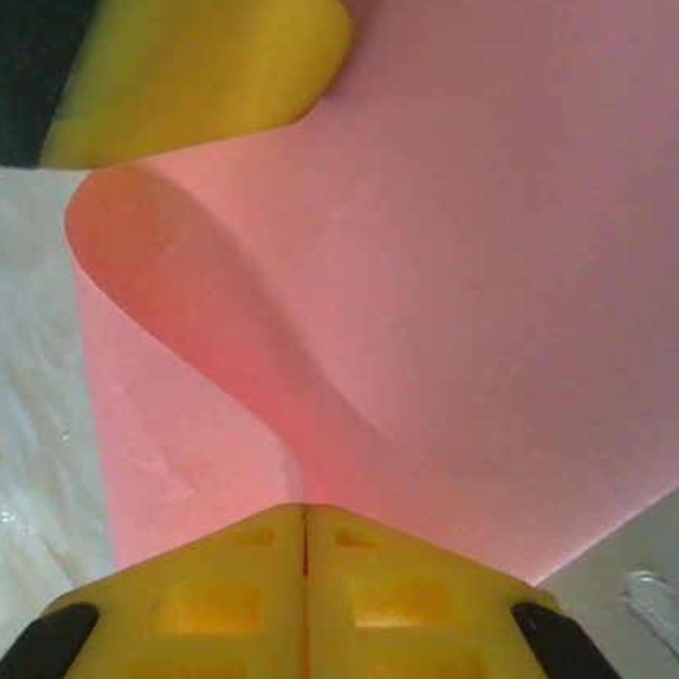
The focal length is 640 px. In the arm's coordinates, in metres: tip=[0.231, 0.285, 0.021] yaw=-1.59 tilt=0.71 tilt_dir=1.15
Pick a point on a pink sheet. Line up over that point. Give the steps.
Pink sheet: pixel (477, 305)
Where the gripper would land: (348, 508)
Offset right in the image ≈ 0.019 m
Offset up in the image ≈ 0.035 m
Image right, in the arm's axes = (cos(yaw), sin(yaw)) = (cos(-1.59), sin(-1.59)) = (-0.019, -1.000)
Image up, in the arm's axes = (-sin(yaw), cos(yaw)) = (1.000, -0.019)
Move = offset right · image right + offset up · image up = 0.019 · (-0.019, -1.000) + 0.035 · (1.000, -0.019) = (0.035, -0.020) m
Goal = tip + move = (0.231, 0.285) + (0.035, -0.020) = (0.266, 0.265) m
Distance to move = √(0.035² + (-0.020)²) = 0.040 m
Lined up before moving (within 0.02 m)? 0.040 ≥ 0.02, so no
